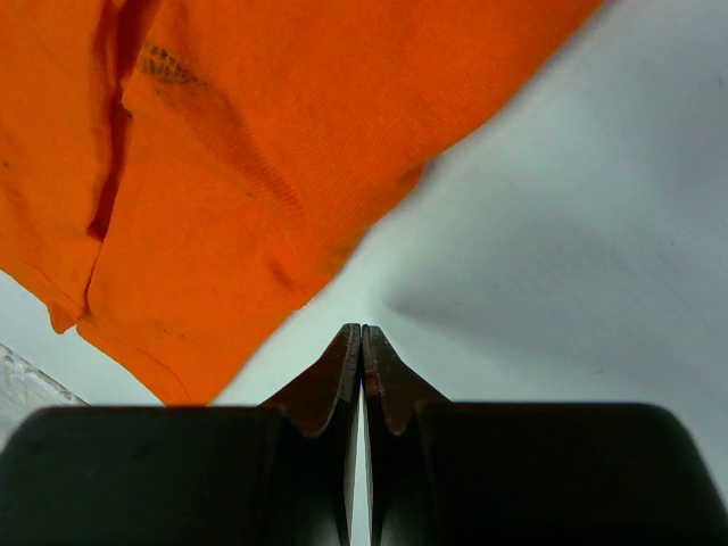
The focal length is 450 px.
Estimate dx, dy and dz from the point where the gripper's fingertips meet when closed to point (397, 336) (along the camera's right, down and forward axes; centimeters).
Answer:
(1.4, 0.3, 1.9)

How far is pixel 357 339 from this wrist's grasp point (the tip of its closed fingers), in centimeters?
2.3

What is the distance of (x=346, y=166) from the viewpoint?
11.9cm

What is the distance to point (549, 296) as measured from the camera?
0.443ft

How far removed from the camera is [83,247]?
0.193 meters

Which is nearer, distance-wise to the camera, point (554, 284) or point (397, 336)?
point (554, 284)

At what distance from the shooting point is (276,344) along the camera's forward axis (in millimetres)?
197

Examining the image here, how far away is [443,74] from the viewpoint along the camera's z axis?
0.104 meters

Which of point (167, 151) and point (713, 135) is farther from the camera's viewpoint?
point (167, 151)

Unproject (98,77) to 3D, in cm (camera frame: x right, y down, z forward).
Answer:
(-7.7, -5.7, 13.1)

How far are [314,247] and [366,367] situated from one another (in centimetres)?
5.5

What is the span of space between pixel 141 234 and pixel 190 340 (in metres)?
0.058

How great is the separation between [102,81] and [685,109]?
15.3cm

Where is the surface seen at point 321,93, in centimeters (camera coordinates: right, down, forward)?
(-1.0, -4.6, 11.5)

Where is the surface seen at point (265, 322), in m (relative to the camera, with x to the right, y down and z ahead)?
(-0.038, 0.021, 0.180)

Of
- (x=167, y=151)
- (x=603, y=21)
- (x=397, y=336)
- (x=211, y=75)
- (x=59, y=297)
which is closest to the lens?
(x=603, y=21)

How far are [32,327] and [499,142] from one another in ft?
0.989

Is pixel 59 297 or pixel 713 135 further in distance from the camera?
pixel 59 297

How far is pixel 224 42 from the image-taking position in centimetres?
11.6

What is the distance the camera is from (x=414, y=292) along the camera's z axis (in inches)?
6.02

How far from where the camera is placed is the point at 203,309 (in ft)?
0.625

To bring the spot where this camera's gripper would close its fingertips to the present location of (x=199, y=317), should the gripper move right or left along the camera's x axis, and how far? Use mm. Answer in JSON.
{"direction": "left", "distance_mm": 70}

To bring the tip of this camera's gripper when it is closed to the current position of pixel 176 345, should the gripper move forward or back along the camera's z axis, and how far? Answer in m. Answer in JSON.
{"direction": "forward", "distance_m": 0.068}

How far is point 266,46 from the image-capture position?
11.4cm

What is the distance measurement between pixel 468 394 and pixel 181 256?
124mm

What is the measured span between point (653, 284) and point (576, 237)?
2.5cm

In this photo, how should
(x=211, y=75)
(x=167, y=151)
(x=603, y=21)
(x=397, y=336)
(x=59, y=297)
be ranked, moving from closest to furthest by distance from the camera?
(x=603, y=21) < (x=211, y=75) < (x=167, y=151) < (x=397, y=336) < (x=59, y=297)
